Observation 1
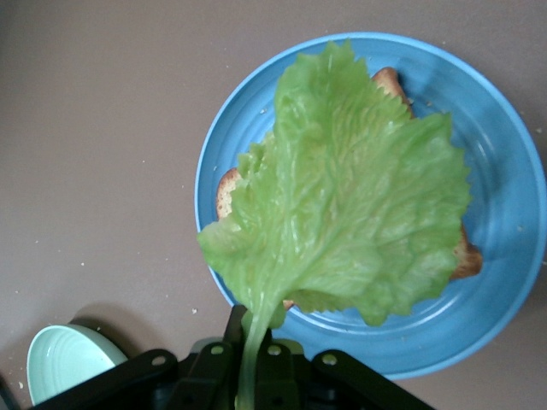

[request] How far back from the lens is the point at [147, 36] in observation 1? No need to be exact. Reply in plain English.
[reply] I'd estimate 0.27 metres.
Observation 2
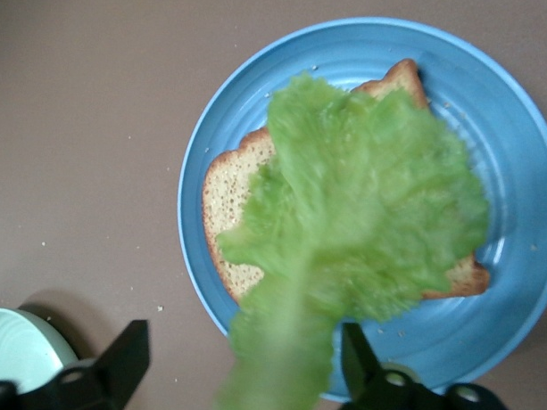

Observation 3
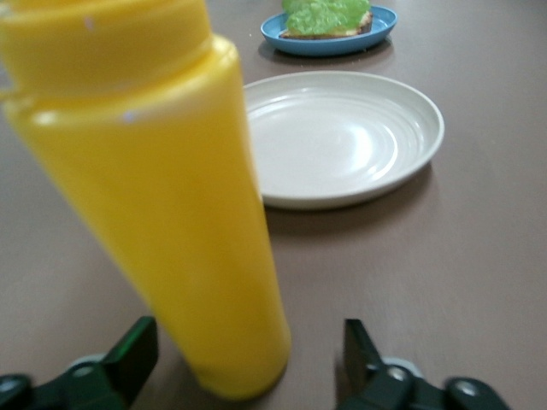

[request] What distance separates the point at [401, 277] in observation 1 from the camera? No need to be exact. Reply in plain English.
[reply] The point at [401, 277] in observation 1 sits about 0.12 metres away.
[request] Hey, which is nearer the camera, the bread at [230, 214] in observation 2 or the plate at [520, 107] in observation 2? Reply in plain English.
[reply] The plate, it seems.
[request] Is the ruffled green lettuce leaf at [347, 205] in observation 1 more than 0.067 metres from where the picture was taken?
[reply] yes
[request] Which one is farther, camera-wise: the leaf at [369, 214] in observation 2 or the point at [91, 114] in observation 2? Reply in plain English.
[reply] I think the point at [91, 114] in observation 2.
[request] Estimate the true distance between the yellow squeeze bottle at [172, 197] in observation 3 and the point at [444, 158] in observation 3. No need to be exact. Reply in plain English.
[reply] That's roughly 0.24 metres.
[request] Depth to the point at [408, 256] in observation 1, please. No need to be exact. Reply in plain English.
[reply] That's 0.12 metres.
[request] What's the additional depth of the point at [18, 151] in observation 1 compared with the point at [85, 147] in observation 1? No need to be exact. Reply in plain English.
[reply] That's about 0.06 metres.
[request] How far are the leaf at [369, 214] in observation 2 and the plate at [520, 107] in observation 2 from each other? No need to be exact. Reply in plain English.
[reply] Around 0.08 metres, point to point.
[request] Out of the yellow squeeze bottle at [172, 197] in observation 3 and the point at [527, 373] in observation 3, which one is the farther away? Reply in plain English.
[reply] The point at [527, 373] in observation 3 sits farther back.
